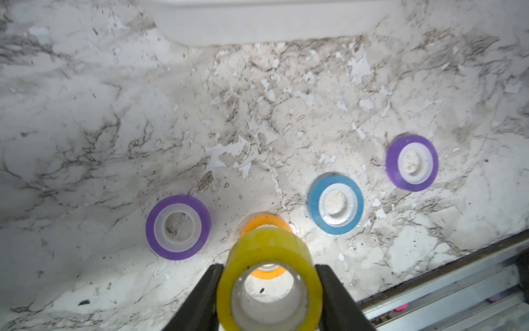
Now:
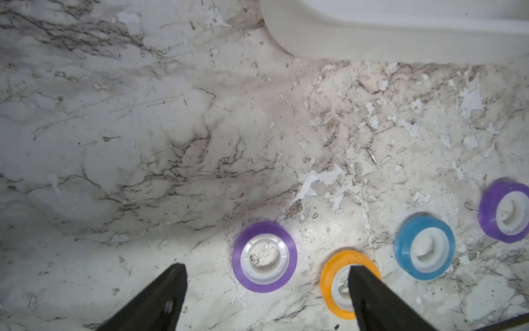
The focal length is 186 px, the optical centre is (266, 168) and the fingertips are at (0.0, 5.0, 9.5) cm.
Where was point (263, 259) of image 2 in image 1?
[180, 230]
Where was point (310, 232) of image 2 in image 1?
[223, 201]
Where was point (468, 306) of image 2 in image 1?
[393, 258]
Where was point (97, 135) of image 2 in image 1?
[15, 132]
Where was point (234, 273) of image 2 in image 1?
[150, 244]
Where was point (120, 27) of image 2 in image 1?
[32, 39]
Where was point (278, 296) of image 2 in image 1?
[200, 265]
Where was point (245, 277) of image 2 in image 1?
[161, 248]
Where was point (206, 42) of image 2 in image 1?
[108, 43]
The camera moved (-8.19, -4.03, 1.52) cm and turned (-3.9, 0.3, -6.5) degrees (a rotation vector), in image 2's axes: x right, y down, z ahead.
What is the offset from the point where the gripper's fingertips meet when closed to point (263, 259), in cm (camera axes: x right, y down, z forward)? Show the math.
In image 1: (180, 230)
Lens distortion: small
Corrected for the turn = (180, 230) rotated by (3.9, -0.3, 6.5) degrees = (175, 206)
Disparity in x = 175 - 263 = -88 px
Pixels from centre = 175 - 266 = -91 px
Depth = (focal length × move right - pixels from centre × move ahead) / disparity = (186 × (-8.19) - (-91) × 1.52) / (-88) = (-1523.34 - (-138.32)) / (-88) = -1385.02 / (-88) = 15.7 cm
Right of the camera ≈ -0.3 cm
Down from the camera ≈ 7.2 cm
Offset = (right, down, depth) - fingertips = (-0.3, 7.2, 15.7) - (0.0, 5.0, 9.5) = (-0.3, 2.2, 6.2) cm
Is that point where the fingertips would close? no
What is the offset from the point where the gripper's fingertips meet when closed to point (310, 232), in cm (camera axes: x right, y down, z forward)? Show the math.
In image 1: (223, 201)
Lens distortion: small
Corrected for the turn = (223, 201) rotated by (3.9, -0.3, 6.5) degrees = (220, 183)
Disparity in x = 220 - 310 = -90 px
Pixels from centre = 220 - 266 = -46 px
Depth = (focal length × move right - pixels from centre × move ahead) / disparity = (186 × (-8.19) - (-46) × 1.52) / (-90) = (-1523.34 - (-69.92)) / (-90) = -1453.42 / (-90) = 16.1 cm
Right of the camera ≈ 3.7 cm
Down from the camera ≈ 5.2 cm
Offset = (right, down, depth) - fingertips = (3.7, 5.2, 16.1) - (0.0, 5.0, 9.5) = (3.7, 0.2, 6.6) cm
Is that point where the fingertips would close? no
